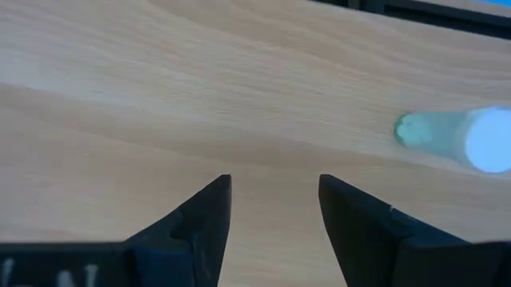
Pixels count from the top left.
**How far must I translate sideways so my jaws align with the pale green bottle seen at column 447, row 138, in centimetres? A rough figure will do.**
Estimate: 8 cm right.

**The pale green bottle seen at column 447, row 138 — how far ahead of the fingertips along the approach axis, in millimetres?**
The pale green bottle seen at column 447, row 138 is 16 mm ahead.

